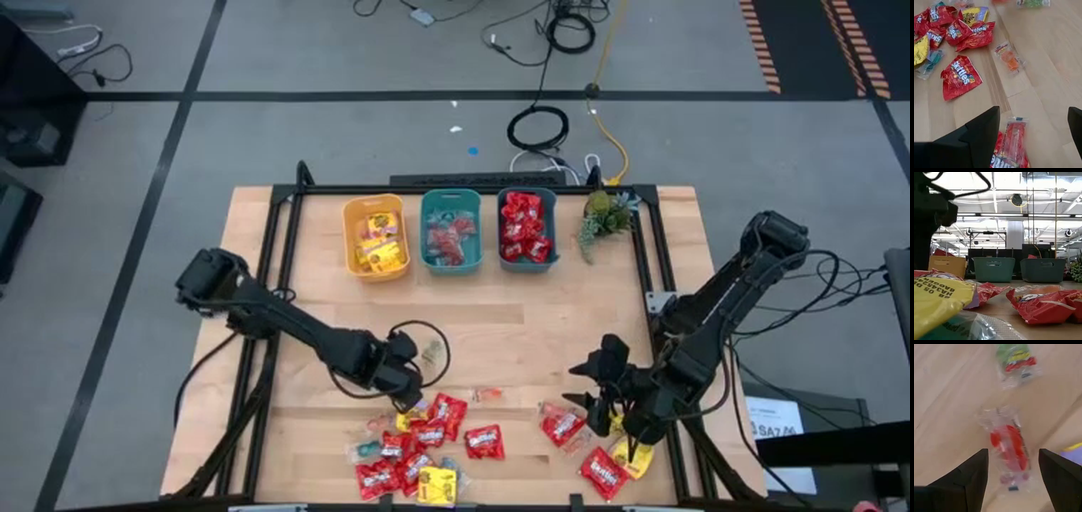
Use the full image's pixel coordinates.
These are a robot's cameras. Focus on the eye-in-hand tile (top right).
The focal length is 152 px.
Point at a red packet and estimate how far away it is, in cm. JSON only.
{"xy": [961, 76], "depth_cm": 27.2}
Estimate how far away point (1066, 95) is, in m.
0.228
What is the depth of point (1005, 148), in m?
0.199
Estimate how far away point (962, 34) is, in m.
0.306
